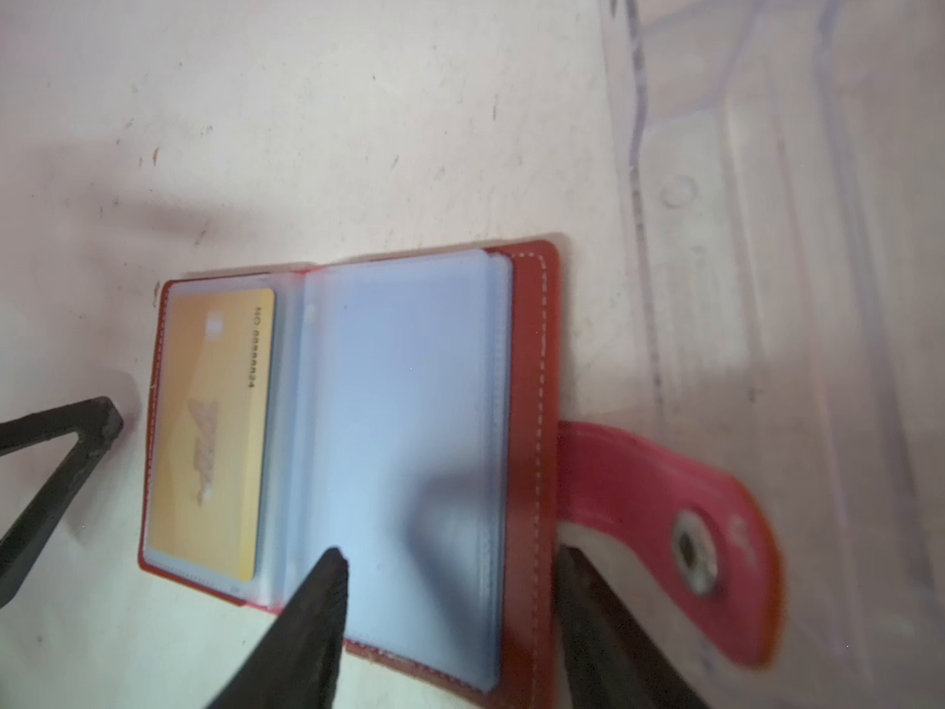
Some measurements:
Suppose the image is mirrored across its vertical midline. Is the red strap seen at column 670, row 522 then left or right of centre?
Options: right | left
=> left
Which way, leftward or rightward in the camera's view, must the gold card seen at column 208, row 430 be slid to knock into the red strap seen at column 670, row 522?
Options: rightward | leftward
=> rightward
For someone facing the lens head-on, which arm, left or right, could reach the gold card seen at column 208, row 430 without crossing their body?
Options: right | left
=> right
For the gold card seen at column 208, row 430 and the red strap seen at column 670, row 522 to be equally far from the camera by moving only the red strap seen at column 670, row 522, should the red strap seen at column 670, row 522 go away from the camera or toward the camera?
Options: toward the camera | away from the camera
=> away from the camera
